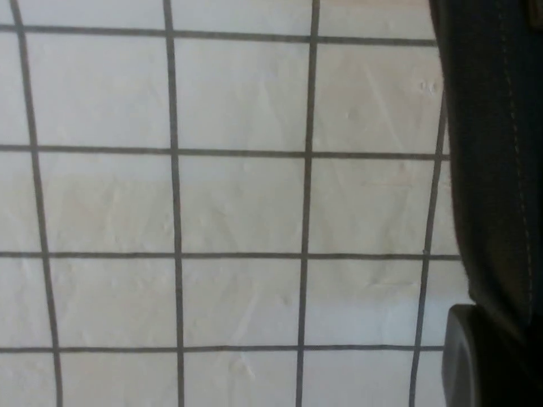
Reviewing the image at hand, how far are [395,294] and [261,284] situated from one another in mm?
54

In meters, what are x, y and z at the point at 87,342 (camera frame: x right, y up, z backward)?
(-0.072, -0.055, -0.207)

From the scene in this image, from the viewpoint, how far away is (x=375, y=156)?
187 mm

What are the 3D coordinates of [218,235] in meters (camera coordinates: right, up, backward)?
(-0.020, -0.012, -0.195)

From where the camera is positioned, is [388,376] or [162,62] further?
[388,376]

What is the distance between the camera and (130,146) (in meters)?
0.187

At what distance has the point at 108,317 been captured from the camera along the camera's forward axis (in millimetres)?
204

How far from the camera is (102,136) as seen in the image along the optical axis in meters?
0.186

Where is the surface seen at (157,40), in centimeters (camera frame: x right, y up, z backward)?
(-3.8, 5.5, -17.7)

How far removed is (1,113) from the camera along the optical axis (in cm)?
18.4

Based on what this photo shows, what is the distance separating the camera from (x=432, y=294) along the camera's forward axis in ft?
0.661

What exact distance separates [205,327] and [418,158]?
0.106m

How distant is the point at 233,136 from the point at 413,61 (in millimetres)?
69

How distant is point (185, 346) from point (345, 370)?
66 millimetres

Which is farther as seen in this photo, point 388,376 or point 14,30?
point 388,376

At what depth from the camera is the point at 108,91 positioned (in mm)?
182

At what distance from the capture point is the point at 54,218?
19.3cm

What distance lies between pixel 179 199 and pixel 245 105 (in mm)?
43

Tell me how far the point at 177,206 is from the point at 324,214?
5.5 cm

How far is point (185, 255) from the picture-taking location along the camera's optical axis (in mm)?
197
